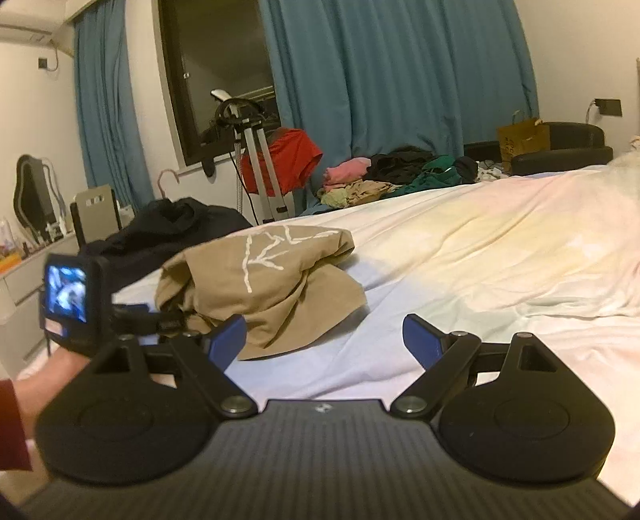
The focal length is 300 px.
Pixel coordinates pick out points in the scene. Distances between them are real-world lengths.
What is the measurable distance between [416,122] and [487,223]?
1.272m

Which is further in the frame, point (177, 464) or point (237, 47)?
point (237, 47)

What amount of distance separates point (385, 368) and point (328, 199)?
1.189 m

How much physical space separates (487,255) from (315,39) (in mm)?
1538

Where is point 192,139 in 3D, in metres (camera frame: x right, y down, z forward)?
(-0.892, -0.728, 1.753)

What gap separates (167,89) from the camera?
5.302 ft

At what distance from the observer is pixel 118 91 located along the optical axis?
1522 mm

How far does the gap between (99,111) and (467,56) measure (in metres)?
2.534

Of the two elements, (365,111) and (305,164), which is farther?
(365,111)

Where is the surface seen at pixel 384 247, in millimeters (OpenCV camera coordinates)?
(86, -1, 429)

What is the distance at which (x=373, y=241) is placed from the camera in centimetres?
44.9

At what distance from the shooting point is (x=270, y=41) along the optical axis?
4.396ft

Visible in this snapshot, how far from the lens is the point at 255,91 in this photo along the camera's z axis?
169.8 cm

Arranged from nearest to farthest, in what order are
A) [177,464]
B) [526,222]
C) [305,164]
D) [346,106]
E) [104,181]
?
[177,464] → [526,222] → [305,164] → [346,106] → [104,181]

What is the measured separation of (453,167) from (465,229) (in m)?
0.754

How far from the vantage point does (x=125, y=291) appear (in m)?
0.468

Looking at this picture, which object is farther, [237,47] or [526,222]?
[237,47]

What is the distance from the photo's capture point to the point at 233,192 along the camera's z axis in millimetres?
1770

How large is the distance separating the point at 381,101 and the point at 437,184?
65.0cm

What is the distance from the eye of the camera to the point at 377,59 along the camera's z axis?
54.58 inches

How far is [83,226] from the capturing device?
3.417ft

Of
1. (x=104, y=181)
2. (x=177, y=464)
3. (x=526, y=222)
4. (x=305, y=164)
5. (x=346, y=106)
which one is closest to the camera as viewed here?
(x=177, y=464)

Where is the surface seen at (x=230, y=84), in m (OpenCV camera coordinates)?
(-0.627, -1.087, 1.679)
